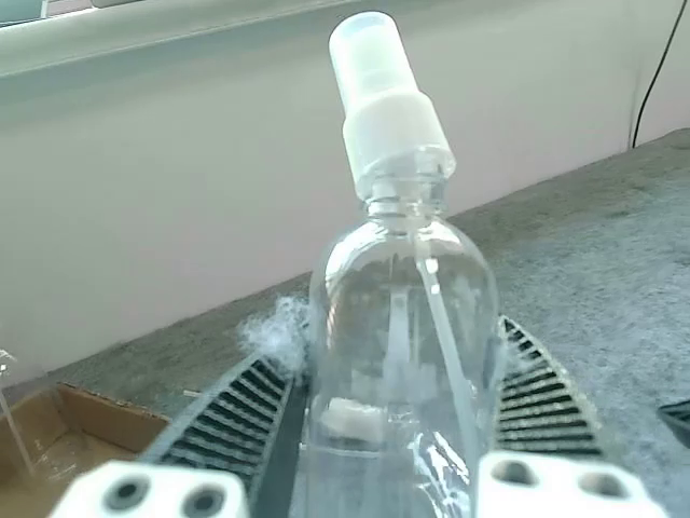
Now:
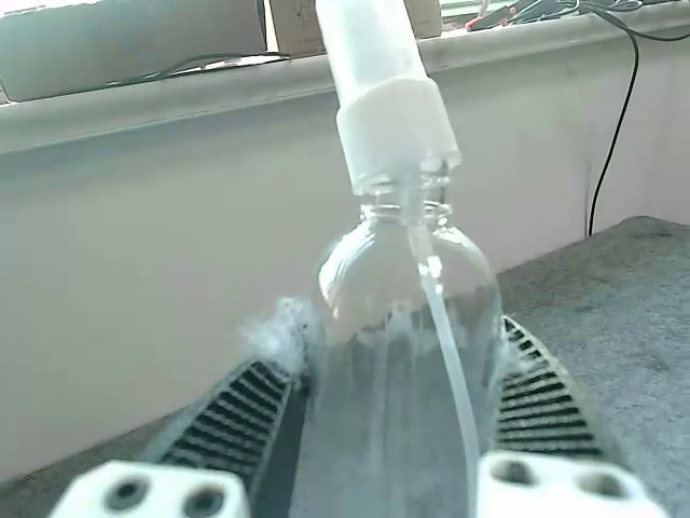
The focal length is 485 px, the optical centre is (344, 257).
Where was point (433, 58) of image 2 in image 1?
out of view
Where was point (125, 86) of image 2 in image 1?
out of view
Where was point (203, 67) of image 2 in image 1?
out of view
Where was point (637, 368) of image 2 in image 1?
[666, 263]
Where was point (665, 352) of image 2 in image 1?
out of view
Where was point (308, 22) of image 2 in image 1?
out of view
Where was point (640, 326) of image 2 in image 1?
[673, 228]
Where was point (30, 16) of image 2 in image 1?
out of view
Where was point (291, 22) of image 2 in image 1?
out of view
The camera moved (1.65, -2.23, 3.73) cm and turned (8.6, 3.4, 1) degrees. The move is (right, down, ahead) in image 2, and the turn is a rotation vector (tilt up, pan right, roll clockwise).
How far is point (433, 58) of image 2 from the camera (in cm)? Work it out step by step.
In image 1: out of view, so can't triangulate
Depth by eye ≈ 47.0 cm
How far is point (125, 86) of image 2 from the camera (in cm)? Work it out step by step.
In image 1: out of view, so can't triangulate
Depth by eye ≈ 33.6 cm
